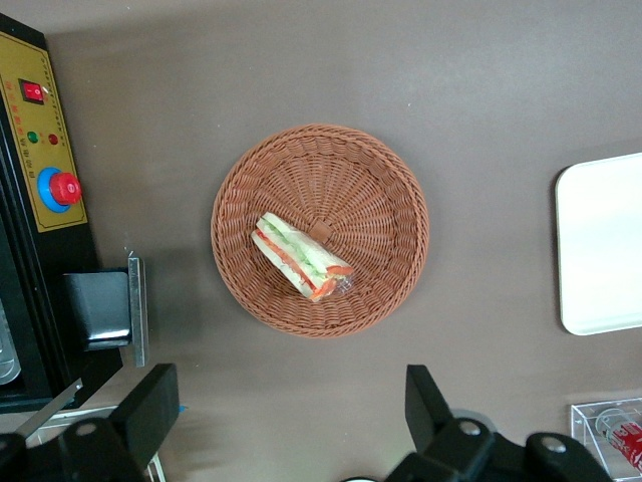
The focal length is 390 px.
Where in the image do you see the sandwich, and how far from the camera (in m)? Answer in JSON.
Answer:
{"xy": [302, 259], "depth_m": 0.484}

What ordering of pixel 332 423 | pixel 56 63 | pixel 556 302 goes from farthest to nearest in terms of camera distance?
pixel 332 423, pixel 556 302, pixel 56 63

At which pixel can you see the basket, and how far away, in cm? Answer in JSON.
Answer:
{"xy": [376, 196], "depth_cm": 54.9}

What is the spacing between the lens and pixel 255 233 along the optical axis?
0.546m

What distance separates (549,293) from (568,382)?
0.159 metres

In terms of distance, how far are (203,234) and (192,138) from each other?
139 mm

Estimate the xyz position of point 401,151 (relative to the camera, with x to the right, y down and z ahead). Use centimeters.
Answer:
(11.0, -13.4, 55.0)

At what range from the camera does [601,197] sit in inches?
21.90

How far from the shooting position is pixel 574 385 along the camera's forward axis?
0.628 meters

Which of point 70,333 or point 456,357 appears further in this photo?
point 456,357

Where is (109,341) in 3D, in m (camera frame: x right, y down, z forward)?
(-0.301, 0.134, 0.543)

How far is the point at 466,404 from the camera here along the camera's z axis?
0.640m

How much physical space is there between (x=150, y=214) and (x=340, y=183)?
0.285 meters

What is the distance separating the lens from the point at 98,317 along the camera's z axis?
1.772ft

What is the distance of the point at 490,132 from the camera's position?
0.542m

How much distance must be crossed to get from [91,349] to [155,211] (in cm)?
21.2

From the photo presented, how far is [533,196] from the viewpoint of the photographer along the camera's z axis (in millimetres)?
561

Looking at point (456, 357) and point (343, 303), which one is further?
point (456, 357)

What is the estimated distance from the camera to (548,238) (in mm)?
575
